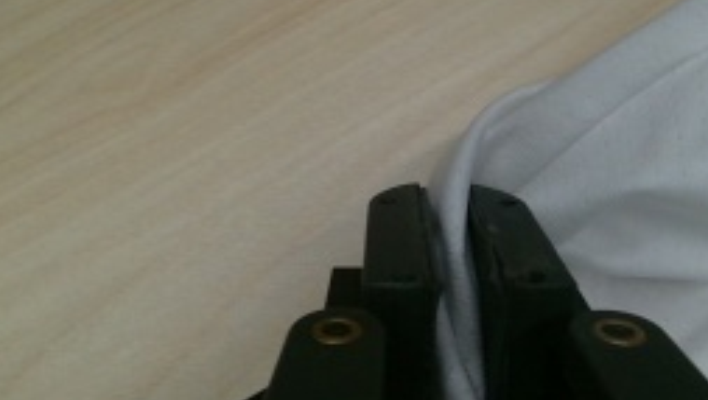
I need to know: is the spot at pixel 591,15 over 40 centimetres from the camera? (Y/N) N.
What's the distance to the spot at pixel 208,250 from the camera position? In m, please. 0.135 metres.
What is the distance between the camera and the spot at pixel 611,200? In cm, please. 10.7 centimetres.
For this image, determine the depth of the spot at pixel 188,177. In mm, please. 142 millimetres.
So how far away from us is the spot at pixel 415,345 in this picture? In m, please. 0.080 metres.
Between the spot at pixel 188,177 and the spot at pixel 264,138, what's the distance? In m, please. 0.020 metres.
